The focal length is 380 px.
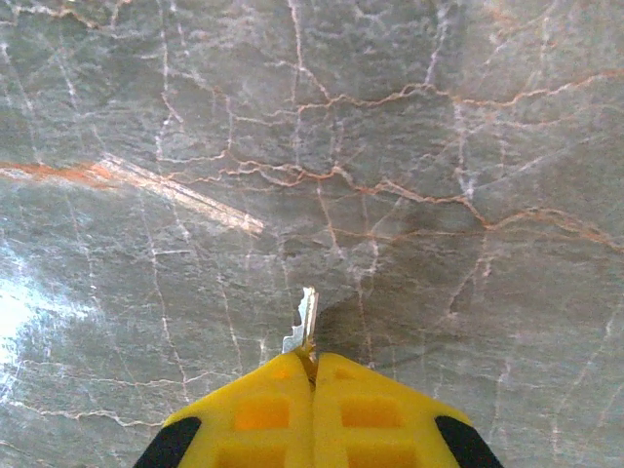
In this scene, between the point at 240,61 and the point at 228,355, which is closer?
the point at 240,61

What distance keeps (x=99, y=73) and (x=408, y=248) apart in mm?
72

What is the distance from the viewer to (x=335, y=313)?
0.092 meters

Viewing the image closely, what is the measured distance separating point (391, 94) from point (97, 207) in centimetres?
7.0

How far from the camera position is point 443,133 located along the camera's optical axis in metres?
0.070

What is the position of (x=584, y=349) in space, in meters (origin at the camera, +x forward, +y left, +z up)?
(0.087, -0.062, -0.027)

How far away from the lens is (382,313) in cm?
9.0

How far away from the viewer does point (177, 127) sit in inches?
3.02

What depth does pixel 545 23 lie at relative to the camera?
0.199 ft

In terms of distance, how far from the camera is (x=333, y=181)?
78 mm

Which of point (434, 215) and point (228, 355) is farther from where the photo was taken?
point (228, 355)

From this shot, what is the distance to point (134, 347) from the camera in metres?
0.107

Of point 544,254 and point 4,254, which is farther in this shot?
point 4,254

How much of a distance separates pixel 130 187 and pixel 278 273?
38mm

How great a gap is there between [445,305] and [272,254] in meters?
0.041

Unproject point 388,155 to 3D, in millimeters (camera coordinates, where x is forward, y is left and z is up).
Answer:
(74, -14, 15)

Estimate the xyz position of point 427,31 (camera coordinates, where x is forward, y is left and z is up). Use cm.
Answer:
(6.3, -1.9, 3.3)

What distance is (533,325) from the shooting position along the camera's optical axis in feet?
0.282

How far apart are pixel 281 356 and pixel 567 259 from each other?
0.065 meters

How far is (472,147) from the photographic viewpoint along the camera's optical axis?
2.79 inches
